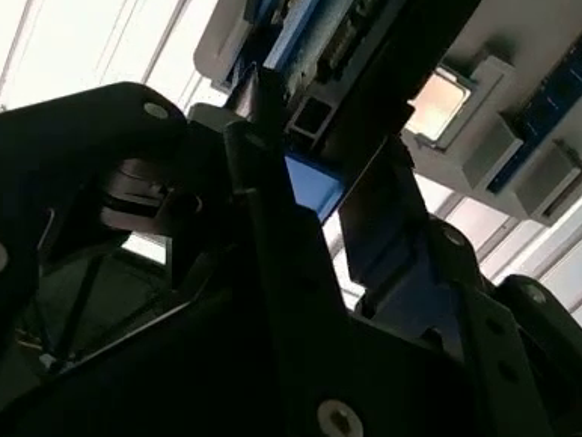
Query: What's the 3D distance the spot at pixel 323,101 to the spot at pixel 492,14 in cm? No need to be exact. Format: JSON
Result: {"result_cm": 17}
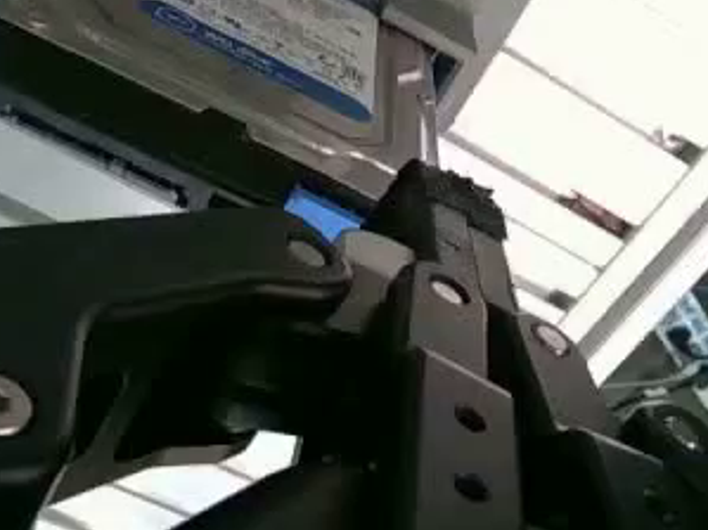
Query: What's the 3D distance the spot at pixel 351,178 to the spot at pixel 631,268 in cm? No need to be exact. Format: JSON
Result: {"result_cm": 22}
